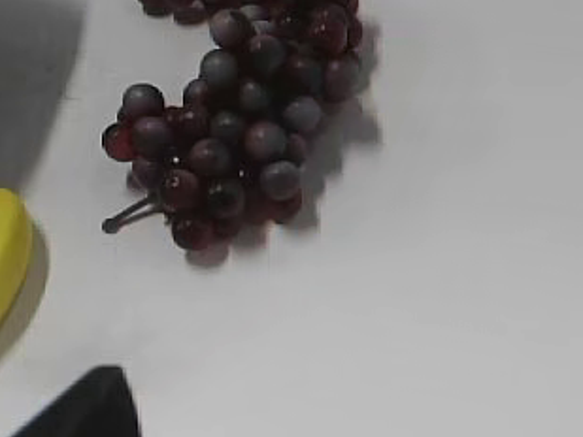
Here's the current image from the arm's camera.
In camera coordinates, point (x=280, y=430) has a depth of 37.7 cm.
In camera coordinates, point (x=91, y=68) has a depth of 52.6 cm.
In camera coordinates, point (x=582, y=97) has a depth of 48.7 cm.
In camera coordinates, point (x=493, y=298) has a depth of 40.8 cm.
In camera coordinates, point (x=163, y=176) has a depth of 42.1 cm.
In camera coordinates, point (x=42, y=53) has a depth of 53.7 cm.
